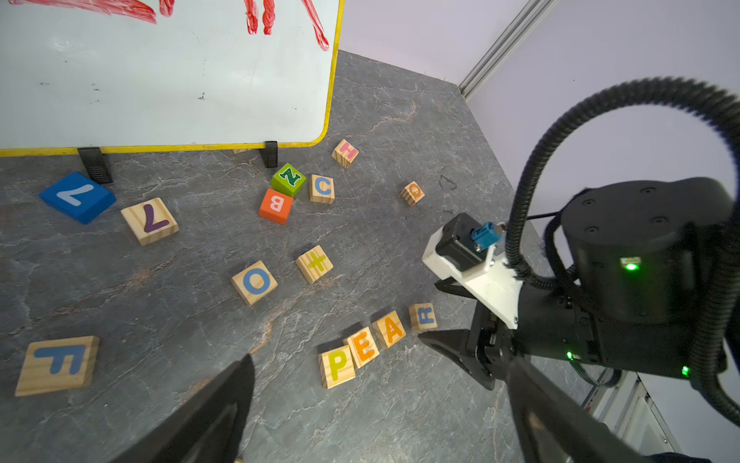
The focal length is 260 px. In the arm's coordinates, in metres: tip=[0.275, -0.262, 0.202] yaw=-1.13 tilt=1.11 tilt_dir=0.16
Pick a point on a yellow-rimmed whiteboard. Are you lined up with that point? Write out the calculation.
Yellow-rimmed whiteboard: pixel (135, 79)
Where the gripper would land if lowered vertically: (269, 394)
Gap right in the picture ~ -0.168 m
Gap up in the picture ~ 0.208 m
Picture right, in the arm's axes = (cos(yaw), sin(yaw)) = (cos(-1.13), sin(-1.13)) = (0.427, -0.904)
Picture up, in the arm's axes = (-sin(yaw), cos(yaw)) = (0.904, 0.427)
Move = gap right * picture right + gap up * picture up = -0.168 * (0.427, -0.904) + 0.208 * (0.904, 0.427) = (0.116, 0.241) m
Goal = tip + move = (0.275, -0.262) + (0.116, 0.241) = (0.391, -0.021) m
Distance to move = sqrt(0.116**2 + 0.241**2) = 0.267 m
Lined up (within 0.02 m)? 0.267 >= 0.02, so no
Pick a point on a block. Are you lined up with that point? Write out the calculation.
Block: pixel (253, 282)
Where the gripper would land if lowered vertically: (269, 394)
Gap right in the picture ~ -0.038 m
Gap up in the picture ~ 0.086 m
Picture right, in the arm's axes = (cos(yaw), sin(yaw)) = (cos(-1.13), sin(-1.13)) = (0.427, -0.904)
Picture up, in the arm's axes = (-sin(yaw), cos(yaw)) = (0.904, 0.427)
Move = gap right * picture right + gap up * picture up = -0.038 * (0.427, -0.904) + 0.086 * (0.904, 0.427) = (0.062, 0.071) m
Goal = tip + move = (0.275, -0.262) + (0.062, 0.071) = (0.337, -0.191) m
Distance to move = sqrt(0.062**2 + 0.071**2) = 0.094 m
Lined up (within 0.02 m)? 0.094 >= 0.02, so no
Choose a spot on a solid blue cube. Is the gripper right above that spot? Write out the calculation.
Solid blue cube: pixel (75, 195)
Where the gripper would land if lowered vertically: (269, 394)
Gap right in the picture ~ -0.185 m
Gap up in the picture ~ 0.128 m
Picture right, in the arm's axes = (cos(yaw), sin(yaw)) = (cos(-1.13), sin(-1.13)) = (0.427, -0.904)
Picture up, in the arm's axes = (-sin(yaw), cos(yaw)) = (0.904, 0.427)
Move = gap right * picture right + gap up * picture up = -0.185 * (0.427, -0.904) + 0.128 * (0.904, 0.427) = (0.037, 0.222) m
Goal = tip + move = (0.275, -0.262) + (0.037, 0.222) = (0.312, -0.040) m
Distance to move = sqrt(0.037**2 + 0.222**2) = 0.225 m
Lined up (within 0.02 m)? 0.225 >= 0.02, so no
